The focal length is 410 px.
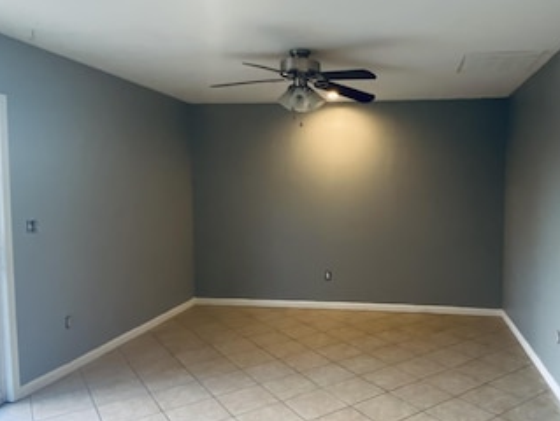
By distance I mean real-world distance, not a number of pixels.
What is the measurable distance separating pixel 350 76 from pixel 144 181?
2.70m

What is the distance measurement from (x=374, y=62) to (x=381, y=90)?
100cm

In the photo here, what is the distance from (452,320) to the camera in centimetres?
446

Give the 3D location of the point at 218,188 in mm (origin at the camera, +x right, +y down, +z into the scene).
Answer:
(-685, -269, 5478)

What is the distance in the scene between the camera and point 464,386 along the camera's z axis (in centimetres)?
292

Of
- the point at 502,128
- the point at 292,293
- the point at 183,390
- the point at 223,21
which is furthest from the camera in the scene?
the point at 292,293

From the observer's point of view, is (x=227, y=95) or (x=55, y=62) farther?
(x=227, y=95)

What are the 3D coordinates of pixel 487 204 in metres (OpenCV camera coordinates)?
(2.49, -0.07, 4.51)

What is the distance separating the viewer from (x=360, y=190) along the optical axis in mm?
4955

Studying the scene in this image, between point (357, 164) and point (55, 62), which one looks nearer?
point (55, 62)

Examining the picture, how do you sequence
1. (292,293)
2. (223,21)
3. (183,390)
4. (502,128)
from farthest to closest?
(292,293)
(502,128)
(183,390)
(223,21)

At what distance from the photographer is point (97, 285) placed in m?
4.03

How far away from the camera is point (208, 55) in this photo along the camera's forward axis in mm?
3415

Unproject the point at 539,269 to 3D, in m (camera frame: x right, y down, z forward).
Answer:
(2.21, 0.50, 3.12)

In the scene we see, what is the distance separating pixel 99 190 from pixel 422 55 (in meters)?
3.02

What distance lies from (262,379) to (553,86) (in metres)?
3.25

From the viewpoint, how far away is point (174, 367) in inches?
146

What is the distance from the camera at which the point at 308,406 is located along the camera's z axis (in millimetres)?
2879

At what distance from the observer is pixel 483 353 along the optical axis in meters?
3.49

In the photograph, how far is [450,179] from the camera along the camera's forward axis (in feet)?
15.2

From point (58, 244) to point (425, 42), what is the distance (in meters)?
3.23

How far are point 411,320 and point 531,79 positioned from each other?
283cm
